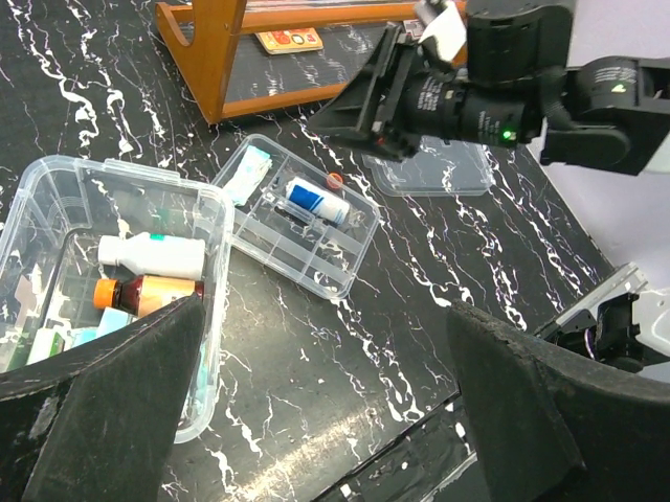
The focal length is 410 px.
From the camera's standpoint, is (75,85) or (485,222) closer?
(75,85)

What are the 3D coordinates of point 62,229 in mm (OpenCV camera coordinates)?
(-261, -24, 400)

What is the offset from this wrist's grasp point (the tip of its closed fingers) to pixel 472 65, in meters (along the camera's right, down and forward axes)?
(0.112, -0.161, 0.158)

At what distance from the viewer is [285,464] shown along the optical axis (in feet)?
1.37

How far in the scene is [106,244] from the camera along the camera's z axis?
1.311 feet

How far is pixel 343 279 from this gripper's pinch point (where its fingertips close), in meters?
0.38

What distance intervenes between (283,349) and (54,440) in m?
0.40

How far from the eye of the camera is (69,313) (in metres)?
0.40

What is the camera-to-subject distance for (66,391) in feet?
0.24

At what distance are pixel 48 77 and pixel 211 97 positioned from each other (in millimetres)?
194

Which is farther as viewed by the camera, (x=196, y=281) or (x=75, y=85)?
(x=75, y=85)

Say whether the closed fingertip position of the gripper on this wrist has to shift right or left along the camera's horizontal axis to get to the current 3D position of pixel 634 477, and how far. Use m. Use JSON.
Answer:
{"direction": "right", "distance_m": 0.047}

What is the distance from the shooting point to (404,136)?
38.8 centimetres

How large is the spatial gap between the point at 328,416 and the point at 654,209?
0.66 metres

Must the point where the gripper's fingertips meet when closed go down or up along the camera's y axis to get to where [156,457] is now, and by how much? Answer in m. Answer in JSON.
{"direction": "down", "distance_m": 0.037}

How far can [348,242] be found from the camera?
549 mm

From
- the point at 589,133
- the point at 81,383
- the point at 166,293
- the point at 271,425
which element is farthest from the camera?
the point at 271,425

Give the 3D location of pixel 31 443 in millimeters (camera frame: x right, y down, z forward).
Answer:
(-47, 30, 65)

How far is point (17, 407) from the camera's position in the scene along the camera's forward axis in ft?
0.20

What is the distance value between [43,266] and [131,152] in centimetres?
17.6

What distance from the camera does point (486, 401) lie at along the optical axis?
111 millimetres

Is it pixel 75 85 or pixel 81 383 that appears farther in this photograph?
pixel 75 85

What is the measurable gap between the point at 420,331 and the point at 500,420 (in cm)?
44.7

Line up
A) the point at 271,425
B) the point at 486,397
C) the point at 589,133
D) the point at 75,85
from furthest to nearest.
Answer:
the point at 75,85
the point at 271,425
the point at 589,133
the point at 486,397

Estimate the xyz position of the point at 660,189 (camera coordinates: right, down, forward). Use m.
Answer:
(0.555, -0.107, 0.676)

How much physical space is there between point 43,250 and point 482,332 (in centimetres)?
39.4

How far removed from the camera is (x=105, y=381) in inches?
3.38
